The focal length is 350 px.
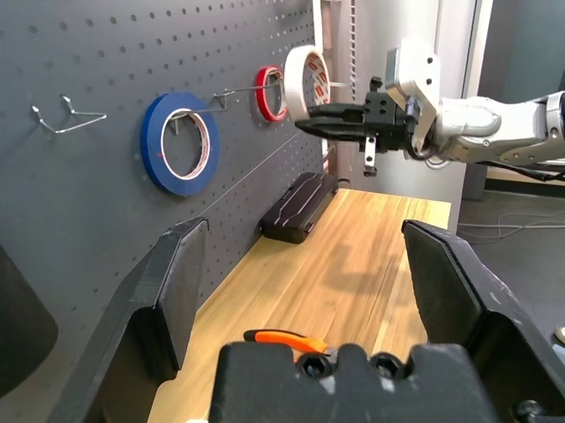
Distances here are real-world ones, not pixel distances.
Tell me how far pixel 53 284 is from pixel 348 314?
0.323 m

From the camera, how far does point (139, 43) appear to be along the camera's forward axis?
13.44 inches

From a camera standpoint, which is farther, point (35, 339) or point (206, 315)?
point (206, 315)

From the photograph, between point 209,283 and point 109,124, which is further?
point 209,283

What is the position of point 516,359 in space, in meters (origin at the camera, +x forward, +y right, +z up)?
(0.072, 0.050, -0.031)

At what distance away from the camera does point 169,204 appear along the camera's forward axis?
407 mm

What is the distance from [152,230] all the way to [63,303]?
0.113 metres

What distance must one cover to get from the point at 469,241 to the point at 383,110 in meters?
1.319

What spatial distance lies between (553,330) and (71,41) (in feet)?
4.411

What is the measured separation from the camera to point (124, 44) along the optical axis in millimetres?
327

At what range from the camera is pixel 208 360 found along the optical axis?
1.338 ft

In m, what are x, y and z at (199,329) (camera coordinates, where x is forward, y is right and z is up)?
(0.450, -0.104, -0.152)

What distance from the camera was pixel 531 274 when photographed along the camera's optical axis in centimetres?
123.1

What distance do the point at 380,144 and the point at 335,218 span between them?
293 mm

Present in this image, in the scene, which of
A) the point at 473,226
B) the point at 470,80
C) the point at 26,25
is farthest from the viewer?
the point at 473,226

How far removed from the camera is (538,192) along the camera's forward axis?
1637 mm

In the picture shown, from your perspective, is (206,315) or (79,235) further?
(206,315)

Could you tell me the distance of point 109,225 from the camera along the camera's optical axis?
13.34 inches

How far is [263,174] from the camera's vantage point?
595 mm

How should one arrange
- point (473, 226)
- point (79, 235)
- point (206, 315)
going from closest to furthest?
point (79, 235), point (206, 315), point (473, 226)

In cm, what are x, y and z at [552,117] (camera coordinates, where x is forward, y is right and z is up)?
(29.2, 23.3, 8.1)

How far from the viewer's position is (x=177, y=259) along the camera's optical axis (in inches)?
3.74

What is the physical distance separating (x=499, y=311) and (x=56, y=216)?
0.320 m
